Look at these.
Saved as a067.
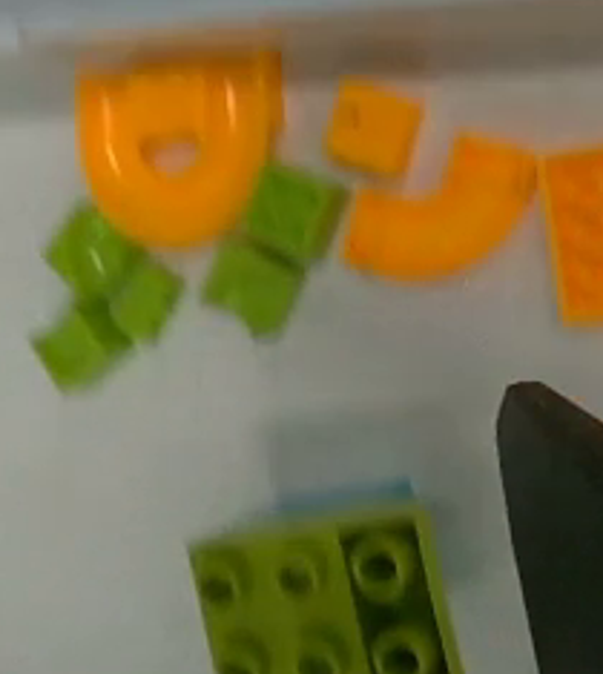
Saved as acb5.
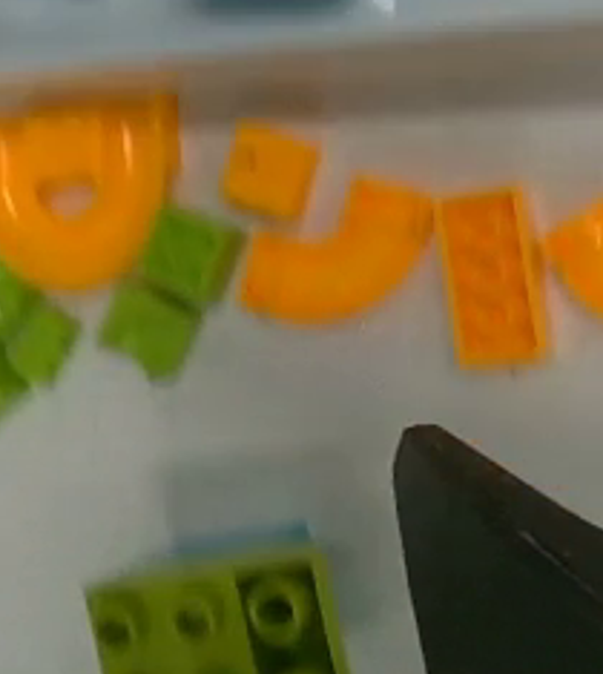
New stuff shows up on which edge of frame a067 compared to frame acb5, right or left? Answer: Left.
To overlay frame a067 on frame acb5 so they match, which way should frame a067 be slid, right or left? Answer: Left.
